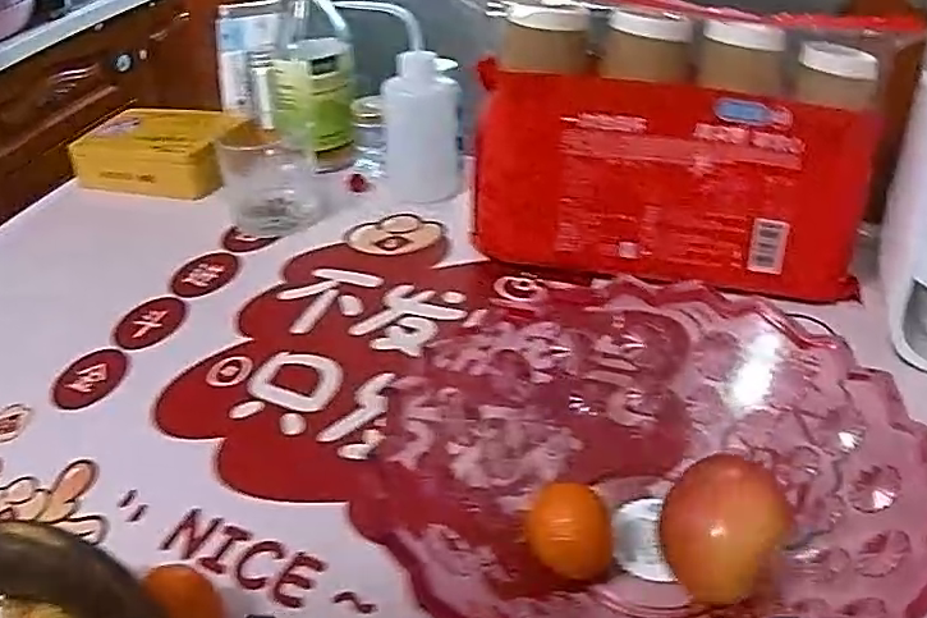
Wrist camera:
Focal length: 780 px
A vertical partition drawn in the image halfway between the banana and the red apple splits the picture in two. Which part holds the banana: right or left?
left
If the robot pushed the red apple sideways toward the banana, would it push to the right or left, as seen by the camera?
left
